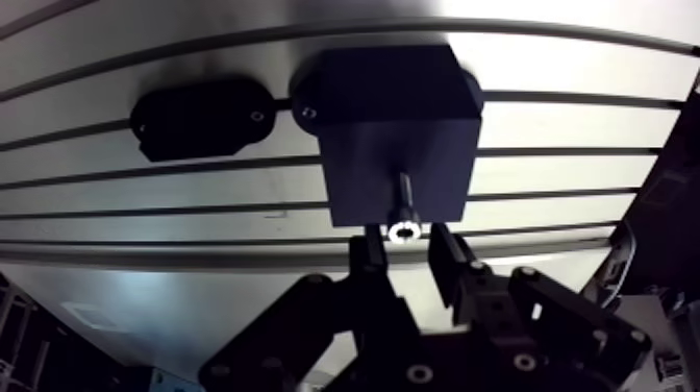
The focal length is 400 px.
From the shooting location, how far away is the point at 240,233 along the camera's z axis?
13.96 inches

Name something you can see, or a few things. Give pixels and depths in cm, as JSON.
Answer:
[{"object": "dark square block", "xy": [394, 125], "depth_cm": 17.2}, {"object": "slotted table", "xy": [583, 74], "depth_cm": 21.6}, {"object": "flat black holder", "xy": [203, 118], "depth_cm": 23.7}]

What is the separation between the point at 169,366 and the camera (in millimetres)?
678

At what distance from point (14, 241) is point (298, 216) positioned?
1.295ft

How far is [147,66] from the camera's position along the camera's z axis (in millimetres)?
224

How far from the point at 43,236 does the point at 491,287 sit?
474 millimetres

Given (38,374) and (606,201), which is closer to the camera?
(606,201)

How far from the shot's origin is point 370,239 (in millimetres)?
161

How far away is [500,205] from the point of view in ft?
1.043

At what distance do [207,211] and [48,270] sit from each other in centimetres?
28.5

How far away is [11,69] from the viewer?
0.213 meters

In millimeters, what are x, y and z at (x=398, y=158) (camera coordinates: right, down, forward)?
(30, -19, 186)

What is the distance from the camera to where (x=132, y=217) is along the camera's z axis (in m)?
0.345

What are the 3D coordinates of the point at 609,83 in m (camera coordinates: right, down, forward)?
(0.188, -0.080, 0.218)

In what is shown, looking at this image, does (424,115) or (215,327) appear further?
(215,327)

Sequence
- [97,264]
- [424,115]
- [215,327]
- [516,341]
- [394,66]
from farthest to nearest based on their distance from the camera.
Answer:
[215,327] > [97,264] > [394,66] > [424,115] > [516,341]

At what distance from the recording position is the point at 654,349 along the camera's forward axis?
6.909ft

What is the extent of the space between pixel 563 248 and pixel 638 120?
16.2cm
